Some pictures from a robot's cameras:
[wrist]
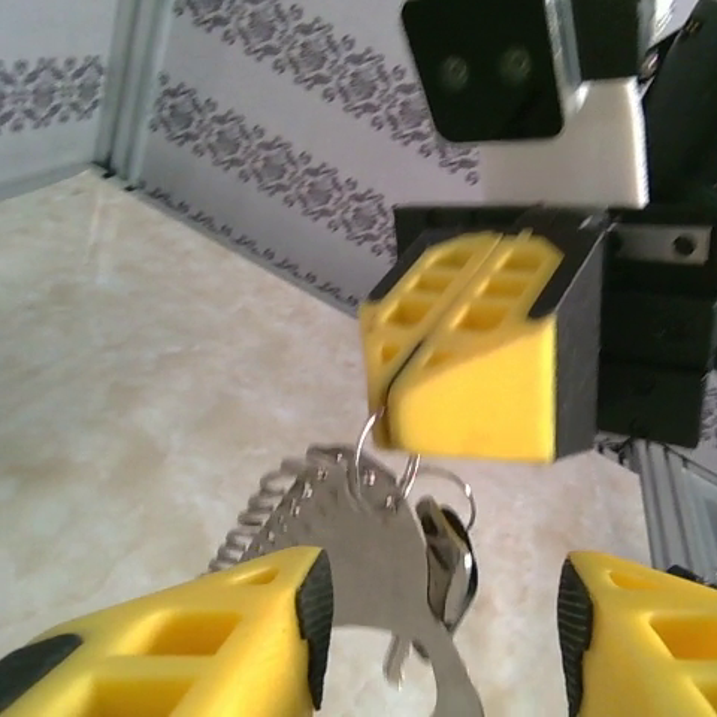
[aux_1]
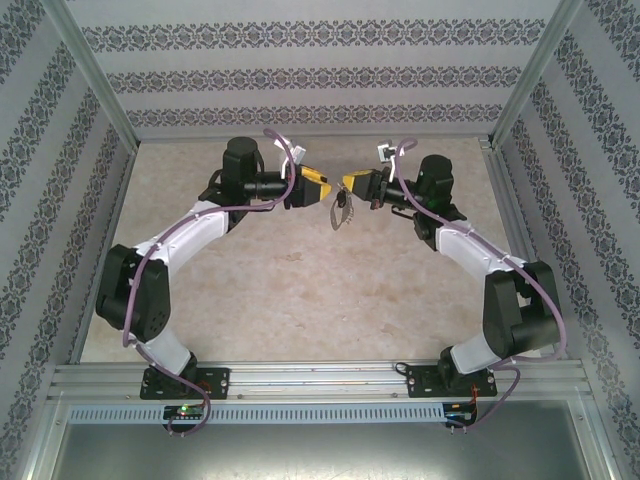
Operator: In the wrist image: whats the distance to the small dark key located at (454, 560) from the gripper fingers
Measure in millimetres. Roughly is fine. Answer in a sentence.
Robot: The small dark key located at (454, 560) sits 27 mm from the gripper's fingertips.
